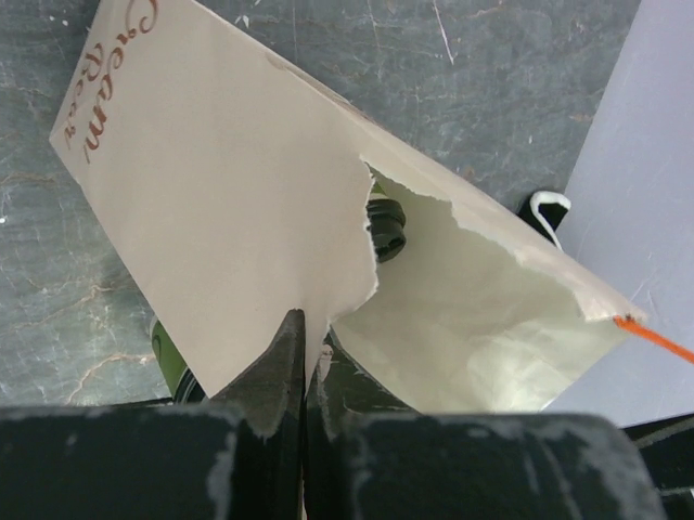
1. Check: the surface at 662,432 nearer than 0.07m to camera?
No.
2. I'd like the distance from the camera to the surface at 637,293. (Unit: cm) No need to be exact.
About 72cm from the camera.
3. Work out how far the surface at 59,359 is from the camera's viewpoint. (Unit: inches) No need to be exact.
That's 14in.
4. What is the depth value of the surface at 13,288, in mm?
Estimated at 308mm.
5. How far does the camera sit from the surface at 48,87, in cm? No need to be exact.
It's roughly 28cm from the lens.
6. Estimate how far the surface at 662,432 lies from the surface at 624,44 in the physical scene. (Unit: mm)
I get 715mm.
